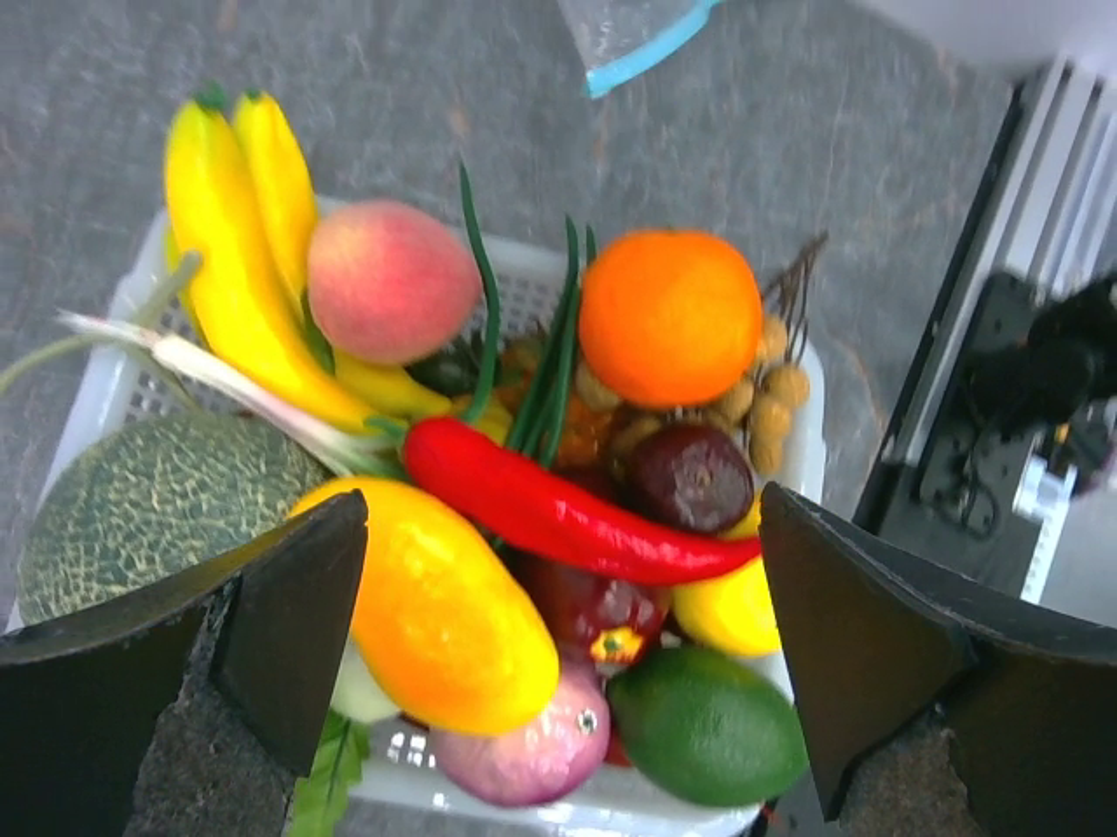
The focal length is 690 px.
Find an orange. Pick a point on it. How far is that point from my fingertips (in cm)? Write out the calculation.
Where the fingertips would meet: at (560, 506), depth ≈ 14.9 cm
Orange: at (672, 313), depth ≈ 25.4 cm
Forward = object depth − fingertip depth = 25.4 − 14.9 = 10.5 cm
Right of the fingertips ≈ 4.0 cm
Down from the fingertips ≈ -5.9 cm
Straight-line distance = √(forward² + right² + down²) = √(10.5² + 4.0² + (-5.9)²) = 12.7 cm
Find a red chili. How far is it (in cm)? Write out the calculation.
Position in the image: (541, 513)
Edge pixels: (403, 450), (719, 575)
Apparent size = √((719 − 403)² + (575 − 450)²) = 340 px
True size ≈ 13.2 cm
Depth = focal length × true size ÷ apparent size = 690 × 13.2 ÷ 340 = 26.8 cm
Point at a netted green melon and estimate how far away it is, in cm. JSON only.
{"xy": [177, 489], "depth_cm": 24.0}
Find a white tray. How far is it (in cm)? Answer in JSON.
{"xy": [618, 802], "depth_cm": 31.4}
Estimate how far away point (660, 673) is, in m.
0.29
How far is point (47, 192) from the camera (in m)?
0.42
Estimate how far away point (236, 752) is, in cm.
9.1
